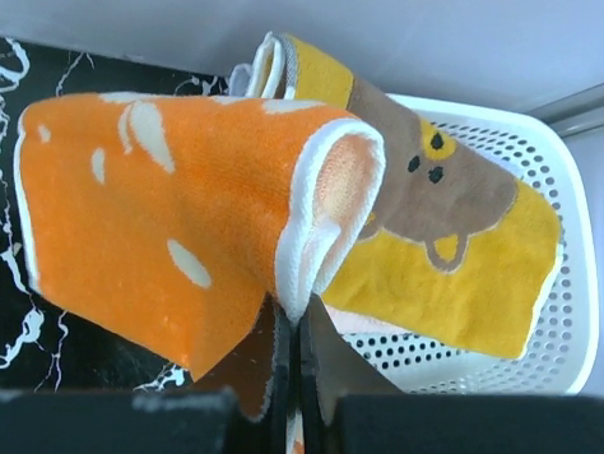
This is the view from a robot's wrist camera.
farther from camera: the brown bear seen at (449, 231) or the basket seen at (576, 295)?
basket

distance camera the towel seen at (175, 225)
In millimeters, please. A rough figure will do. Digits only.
163

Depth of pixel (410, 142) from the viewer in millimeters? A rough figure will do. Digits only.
314

